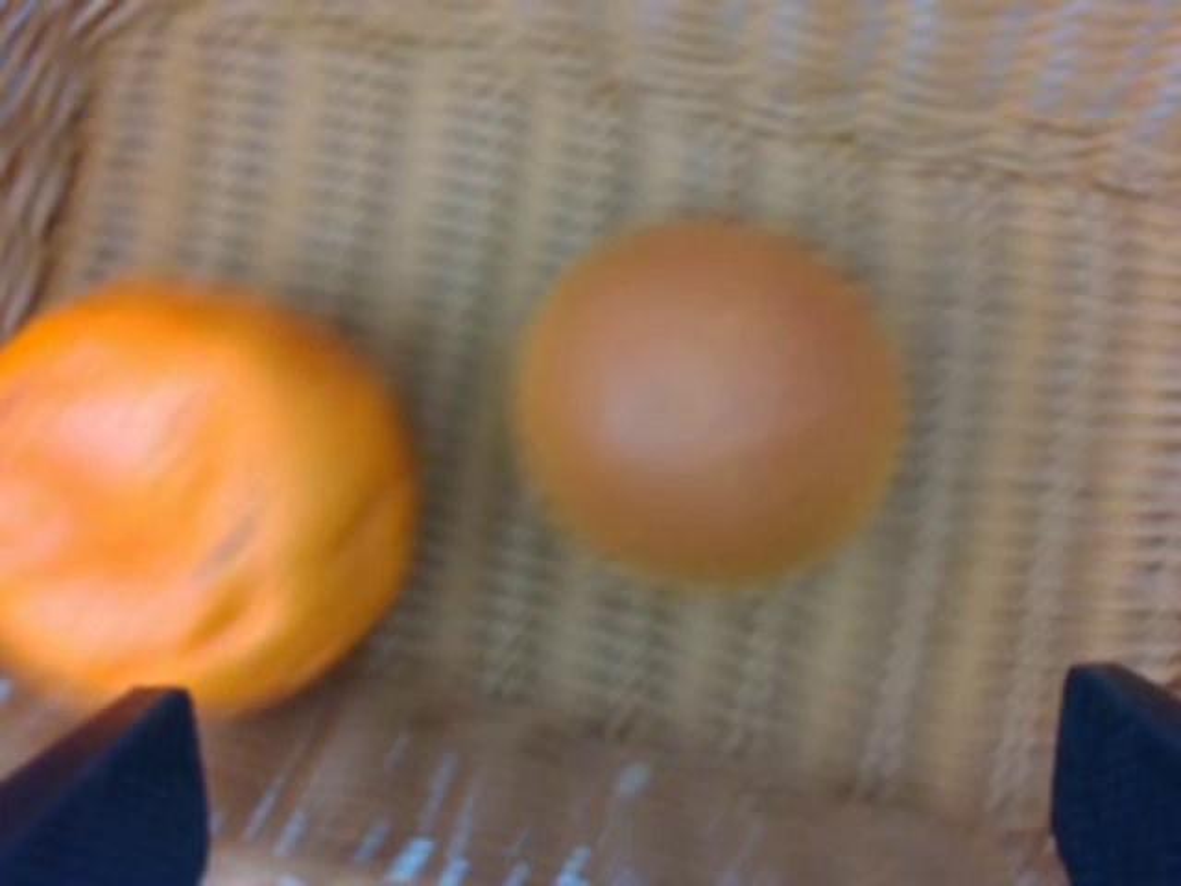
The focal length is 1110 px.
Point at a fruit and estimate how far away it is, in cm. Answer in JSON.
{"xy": [207, 469], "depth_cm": 16.1}
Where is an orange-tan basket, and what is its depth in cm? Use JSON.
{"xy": [399, 165], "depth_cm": 22.1}
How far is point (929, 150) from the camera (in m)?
0.218
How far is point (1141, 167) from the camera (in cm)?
21.5
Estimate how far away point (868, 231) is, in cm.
22.1
